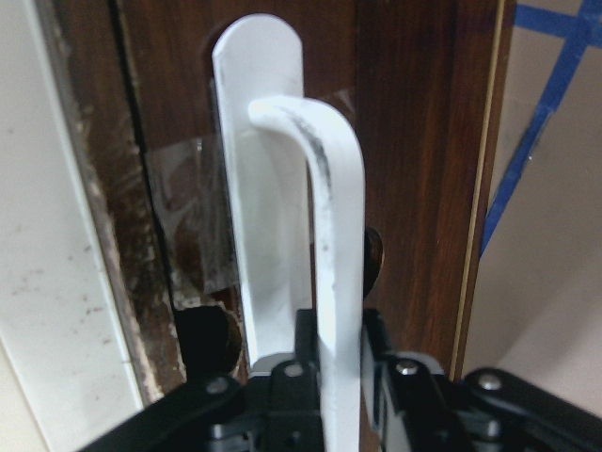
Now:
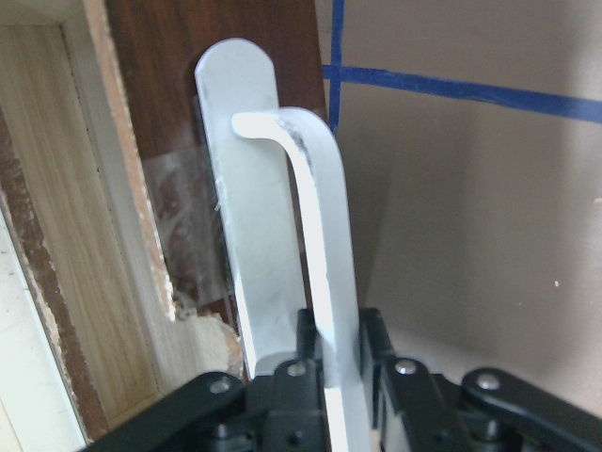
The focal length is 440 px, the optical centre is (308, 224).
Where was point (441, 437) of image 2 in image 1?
on the gripper
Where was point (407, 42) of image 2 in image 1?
out of view
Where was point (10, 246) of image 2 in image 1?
[110, 298]
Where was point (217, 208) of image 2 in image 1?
moved
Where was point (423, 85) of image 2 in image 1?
out of view
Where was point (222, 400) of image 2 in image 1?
on the gripper
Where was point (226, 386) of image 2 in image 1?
on the gripper
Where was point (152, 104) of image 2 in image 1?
moved
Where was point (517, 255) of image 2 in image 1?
out of view
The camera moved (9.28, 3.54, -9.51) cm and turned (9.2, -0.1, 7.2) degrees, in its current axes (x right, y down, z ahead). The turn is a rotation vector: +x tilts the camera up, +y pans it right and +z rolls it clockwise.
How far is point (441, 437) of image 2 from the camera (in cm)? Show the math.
Match in image 1: it moves with the camera, so can't triangulate
Depth by eye ~ 7.8 cm
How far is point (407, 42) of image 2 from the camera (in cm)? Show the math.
Match in image 1: out of view, so can't triangulate
Depth by eye ~ 25.8 cm
